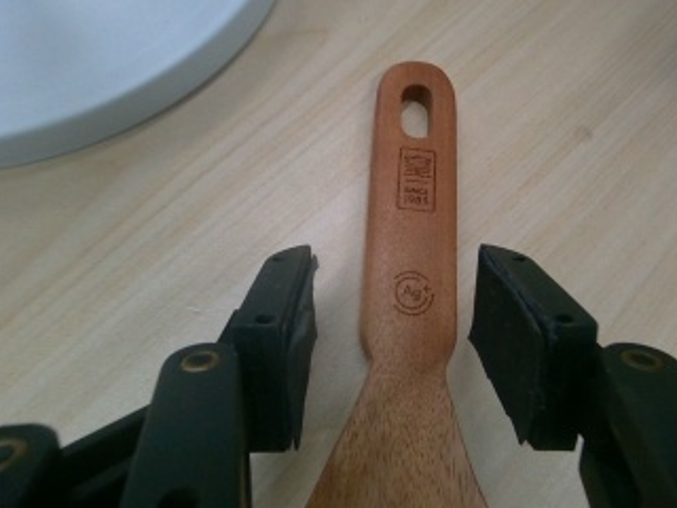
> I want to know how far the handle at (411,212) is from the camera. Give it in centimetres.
approx. 12.8 centimetres
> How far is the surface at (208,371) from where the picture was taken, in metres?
approx. 0.065 metres
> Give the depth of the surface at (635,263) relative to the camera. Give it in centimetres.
approx. 13.7 centimetres
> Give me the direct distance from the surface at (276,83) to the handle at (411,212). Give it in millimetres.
approx. 64 millimetres
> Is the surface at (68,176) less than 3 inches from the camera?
no
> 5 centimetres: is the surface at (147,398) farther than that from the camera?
yes
